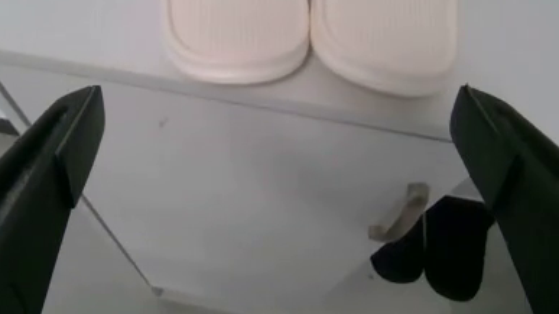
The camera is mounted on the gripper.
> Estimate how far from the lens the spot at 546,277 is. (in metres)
roughly 0.09 m
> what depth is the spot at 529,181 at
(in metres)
roughly 0.10 m
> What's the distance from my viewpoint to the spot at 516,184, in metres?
roughly 0.11 m
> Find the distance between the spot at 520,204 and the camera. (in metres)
roughly 0.10 m
